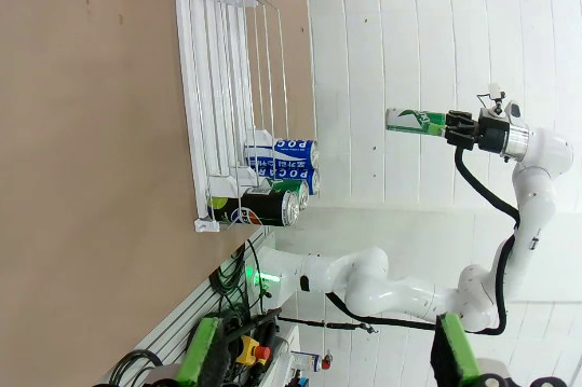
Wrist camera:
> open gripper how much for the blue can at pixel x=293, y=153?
0.053 m
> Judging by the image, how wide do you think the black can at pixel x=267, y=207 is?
0.051 m
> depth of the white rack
0.605 m
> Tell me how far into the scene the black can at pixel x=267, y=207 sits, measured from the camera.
0.564 m
